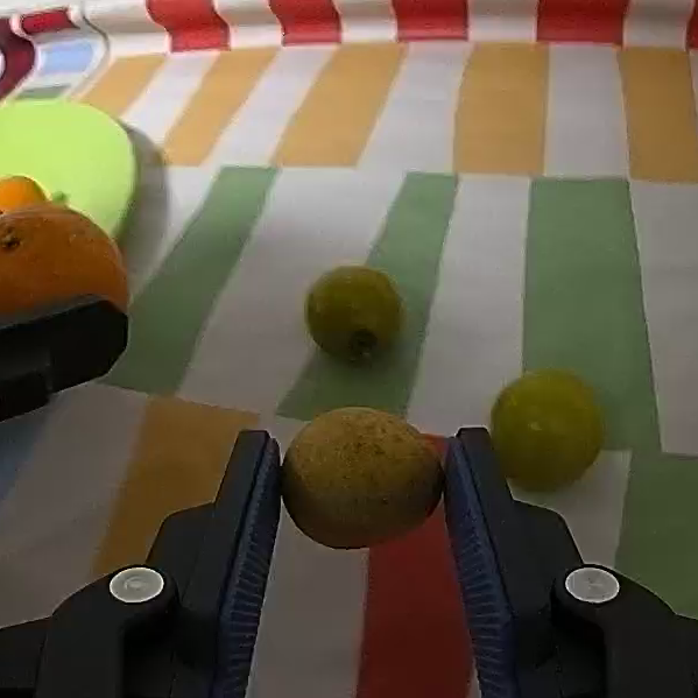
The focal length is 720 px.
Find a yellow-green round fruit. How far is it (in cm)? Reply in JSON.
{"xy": [360, 477], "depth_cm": 11.3}
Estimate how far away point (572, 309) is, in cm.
21.3
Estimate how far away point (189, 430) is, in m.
0.199
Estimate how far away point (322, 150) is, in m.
0.294
